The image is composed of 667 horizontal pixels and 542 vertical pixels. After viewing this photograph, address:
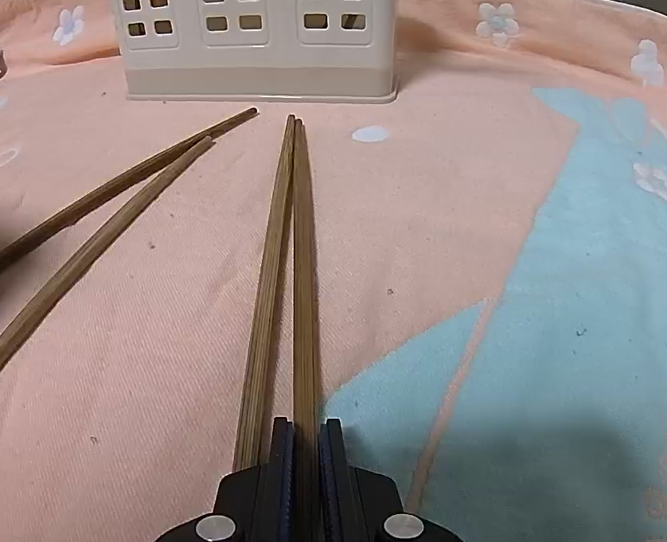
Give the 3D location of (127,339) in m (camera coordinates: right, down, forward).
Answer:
(-0.069, 0.022, 0.153)

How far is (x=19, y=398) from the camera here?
13.2cm

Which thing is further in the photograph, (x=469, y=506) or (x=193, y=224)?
(x=193, y=224)

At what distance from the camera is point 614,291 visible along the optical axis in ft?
0.562

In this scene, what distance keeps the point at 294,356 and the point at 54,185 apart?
17.7 cm

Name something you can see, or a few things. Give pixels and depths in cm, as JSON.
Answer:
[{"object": "cream house-shaped holder", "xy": [253, 8], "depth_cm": 26.2}, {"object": "twin", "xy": [268, 288], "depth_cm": 16.9}]

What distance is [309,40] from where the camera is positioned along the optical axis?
274 mm

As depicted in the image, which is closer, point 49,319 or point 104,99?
point 49,319

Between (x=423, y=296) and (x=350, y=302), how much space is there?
26 mm

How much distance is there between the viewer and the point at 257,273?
176 millimetres

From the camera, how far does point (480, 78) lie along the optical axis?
0.342 metres

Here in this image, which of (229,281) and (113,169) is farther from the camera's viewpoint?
(113,169)

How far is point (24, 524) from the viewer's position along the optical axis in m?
0.101

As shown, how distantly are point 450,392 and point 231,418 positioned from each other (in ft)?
0.211

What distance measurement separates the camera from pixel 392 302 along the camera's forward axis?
0.166 metres

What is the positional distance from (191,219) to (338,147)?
9.1 centimetres

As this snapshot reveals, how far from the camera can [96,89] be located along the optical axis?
346mm

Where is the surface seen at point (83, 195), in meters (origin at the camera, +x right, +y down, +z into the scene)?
(-0.125, -0.040, 0.222)
